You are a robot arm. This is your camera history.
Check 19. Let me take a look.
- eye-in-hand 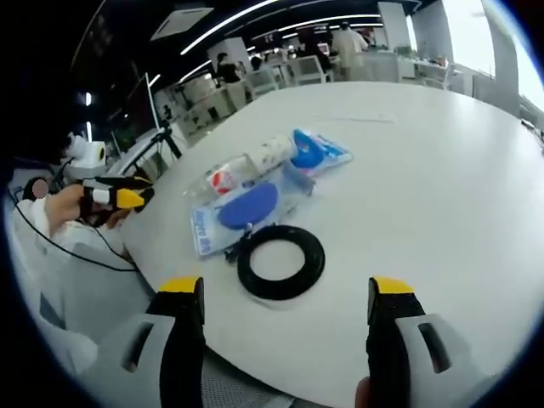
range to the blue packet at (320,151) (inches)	12.6
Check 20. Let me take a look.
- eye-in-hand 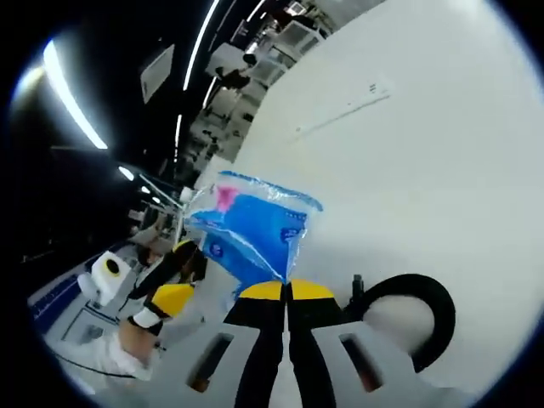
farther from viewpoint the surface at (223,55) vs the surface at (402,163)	surface at (223,55)
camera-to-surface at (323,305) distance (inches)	3.0
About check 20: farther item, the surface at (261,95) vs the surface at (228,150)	surface at (228,150)
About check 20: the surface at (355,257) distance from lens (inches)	7.1
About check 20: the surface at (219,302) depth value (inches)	16.7
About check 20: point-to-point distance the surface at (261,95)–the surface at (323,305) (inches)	152.8
